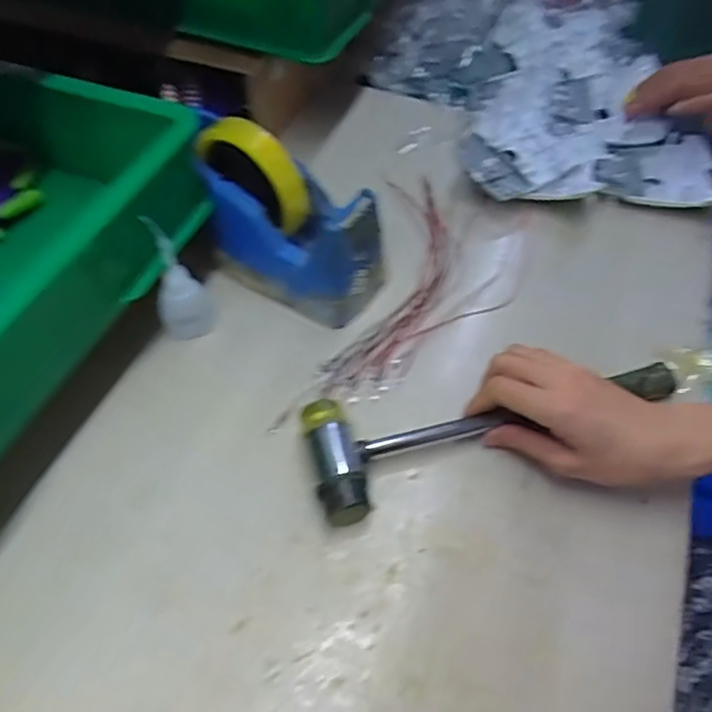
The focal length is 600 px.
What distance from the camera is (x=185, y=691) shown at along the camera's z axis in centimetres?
32.3

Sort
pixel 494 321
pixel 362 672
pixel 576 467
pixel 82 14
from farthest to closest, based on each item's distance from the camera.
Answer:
pixel 82 14, pixel 494 321, pixel 576 467, pixel 362 672

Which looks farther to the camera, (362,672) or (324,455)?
(324,455)

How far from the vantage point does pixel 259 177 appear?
0.429 m

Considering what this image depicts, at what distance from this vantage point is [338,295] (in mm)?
452

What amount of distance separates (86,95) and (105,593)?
0.327m

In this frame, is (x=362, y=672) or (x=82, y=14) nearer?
(x=362, y=672)

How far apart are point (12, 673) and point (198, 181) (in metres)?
0.326

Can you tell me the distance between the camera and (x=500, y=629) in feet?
1.131

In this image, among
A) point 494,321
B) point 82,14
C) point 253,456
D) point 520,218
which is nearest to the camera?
point 253,456

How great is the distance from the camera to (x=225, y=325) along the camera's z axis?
466 mm

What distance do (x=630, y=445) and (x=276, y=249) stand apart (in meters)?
0.277

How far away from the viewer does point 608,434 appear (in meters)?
0.357

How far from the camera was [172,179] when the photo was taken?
40.0 centimetres

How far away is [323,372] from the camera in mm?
443

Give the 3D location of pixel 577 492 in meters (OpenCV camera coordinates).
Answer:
(0.146, 0.090, 0.392)

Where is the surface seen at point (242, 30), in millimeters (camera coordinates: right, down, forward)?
(-104, -300, 549)

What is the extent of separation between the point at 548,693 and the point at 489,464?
13.6cm

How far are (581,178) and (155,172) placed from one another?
37.4cm

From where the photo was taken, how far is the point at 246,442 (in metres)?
0.418

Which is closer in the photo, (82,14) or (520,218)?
(520,218)

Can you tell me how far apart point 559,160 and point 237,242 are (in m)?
0.305

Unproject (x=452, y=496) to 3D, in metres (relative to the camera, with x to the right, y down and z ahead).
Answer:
(0.063, 0.092, 0.390)
